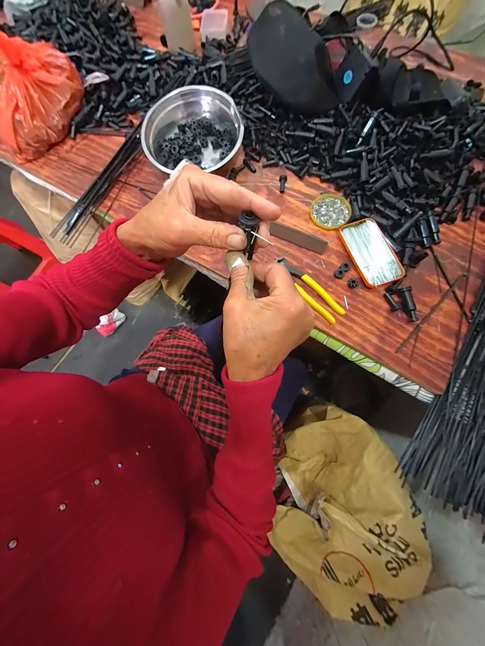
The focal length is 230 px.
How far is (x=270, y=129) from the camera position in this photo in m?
0.585

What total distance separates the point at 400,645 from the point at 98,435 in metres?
0.747

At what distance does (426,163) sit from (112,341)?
1412 millimetres

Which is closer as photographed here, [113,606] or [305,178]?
[113,606]

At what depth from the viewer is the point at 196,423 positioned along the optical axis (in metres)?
0.460

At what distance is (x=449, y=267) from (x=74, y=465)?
66.1 centimetres

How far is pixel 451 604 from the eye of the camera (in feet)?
1.419

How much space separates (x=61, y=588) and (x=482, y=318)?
643mm

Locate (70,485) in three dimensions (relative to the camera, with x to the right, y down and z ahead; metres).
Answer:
(-0.134, 0.127, 0.182)

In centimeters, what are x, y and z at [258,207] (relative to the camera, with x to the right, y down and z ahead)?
(1.4, -10.0, 20.3)

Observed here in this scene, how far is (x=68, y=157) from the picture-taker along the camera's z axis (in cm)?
59.9

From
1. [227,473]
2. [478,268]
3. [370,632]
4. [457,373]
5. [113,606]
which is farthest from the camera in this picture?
[370,632]

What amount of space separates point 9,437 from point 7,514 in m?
0.051

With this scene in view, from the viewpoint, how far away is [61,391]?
220mm

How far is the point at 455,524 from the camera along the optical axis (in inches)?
20.08

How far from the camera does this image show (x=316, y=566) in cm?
53.9

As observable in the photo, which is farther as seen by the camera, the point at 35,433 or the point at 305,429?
the point at 305,429

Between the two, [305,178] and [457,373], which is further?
[305,178]

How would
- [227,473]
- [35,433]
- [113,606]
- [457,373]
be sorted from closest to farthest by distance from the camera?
[113,606]
[35,433]
[227,473]
[457,373]

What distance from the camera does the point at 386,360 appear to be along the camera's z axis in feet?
1.396

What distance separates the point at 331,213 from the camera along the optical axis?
514mm

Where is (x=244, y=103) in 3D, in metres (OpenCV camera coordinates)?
(0.005, -0.565, 0.601)

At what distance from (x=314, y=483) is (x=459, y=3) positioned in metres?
1.883
